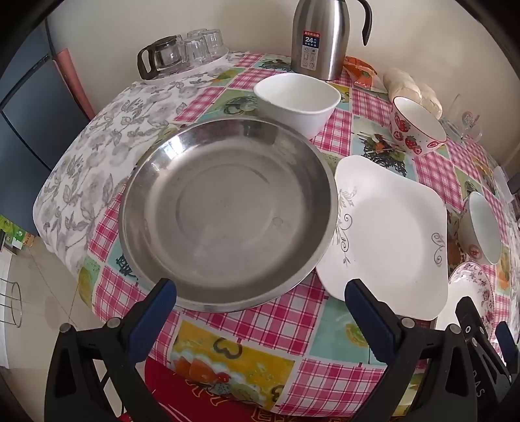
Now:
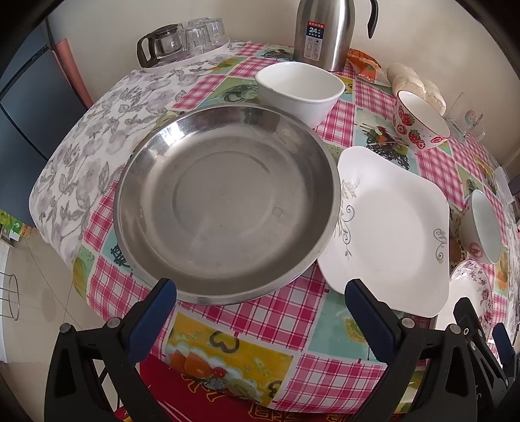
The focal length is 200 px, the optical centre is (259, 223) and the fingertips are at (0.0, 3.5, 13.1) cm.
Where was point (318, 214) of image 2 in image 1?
[316, 223]
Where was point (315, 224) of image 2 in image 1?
[313, 233]
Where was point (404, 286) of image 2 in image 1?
[404, 291]
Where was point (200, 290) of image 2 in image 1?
[204, 299]
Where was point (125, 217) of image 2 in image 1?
[130, 229]
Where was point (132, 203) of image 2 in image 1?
[137, 215]
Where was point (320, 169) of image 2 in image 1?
[318, 180]
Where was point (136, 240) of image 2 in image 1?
[142, 250]
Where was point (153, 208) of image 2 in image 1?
[157, 220]
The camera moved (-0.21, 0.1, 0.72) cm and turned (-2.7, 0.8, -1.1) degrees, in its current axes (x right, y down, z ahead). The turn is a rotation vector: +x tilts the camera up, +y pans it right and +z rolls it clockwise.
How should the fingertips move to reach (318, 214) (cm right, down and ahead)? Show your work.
Same point in image 1: (316, 223)
Lens distortion: small
With the camera's turn undone = (316, 223) rotated by (2.7, -0.8, 1.1) degrees = (313, 215)
Parallax in x = 313 − 318 = -5 px, too small to triangulate
Depth by eye ≈ 17.9 cm
Right of the camera ≈ 5.5 cm
Down from the camera ≈ -0.8 cm
Offset = (right, down, depth) − fingertips = (5.5, -0.8, 17.9) − (0.0, 3.5, 13.1) = (5.5, -4.3, 4.8) cm
Between the fingers? no
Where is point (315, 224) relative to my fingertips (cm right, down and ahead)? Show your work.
Same point in image 1: (313, 233)
Lens distortion: small
With the camera's turn undone = (313, 233) rotated by (2.7, -0.8, 1.1) degrees = (310, 225)
Parallax in x = 310 − 315 = -5 px, too small to triangulate
Depth by eye ≈ 17.5 cm
Right of the camera ≈ 5.1 cm
Down from the camera ≈ 0.1 cm
Offset = (right, down, depth) − fingertips = (5.1, 0.1, 17.5) − (0.0, 3.5, 13.1) = (5.1, -3.4, 4.4) cm
Between the fingers? no
